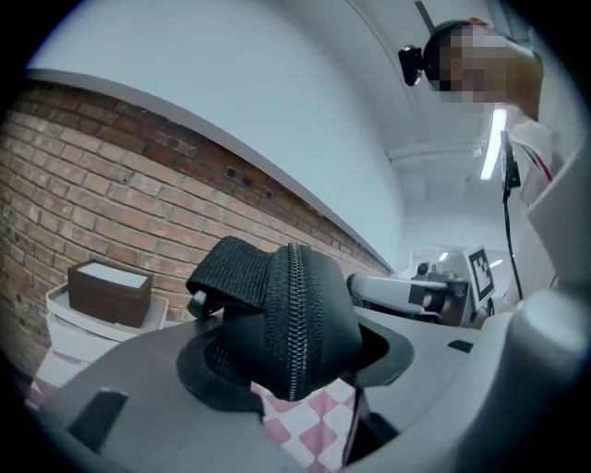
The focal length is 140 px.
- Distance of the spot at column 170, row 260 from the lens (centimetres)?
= 38.3
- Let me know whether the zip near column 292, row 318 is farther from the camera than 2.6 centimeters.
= Yes
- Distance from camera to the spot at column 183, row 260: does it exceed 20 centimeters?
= Yes
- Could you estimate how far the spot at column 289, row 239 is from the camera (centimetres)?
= 72.3
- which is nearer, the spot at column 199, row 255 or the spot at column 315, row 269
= spot at column 315, row 269
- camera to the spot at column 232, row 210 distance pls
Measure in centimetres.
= 51.9
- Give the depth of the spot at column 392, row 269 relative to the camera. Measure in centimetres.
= 203.7
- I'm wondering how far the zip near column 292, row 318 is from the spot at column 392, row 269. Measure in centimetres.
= 262.0
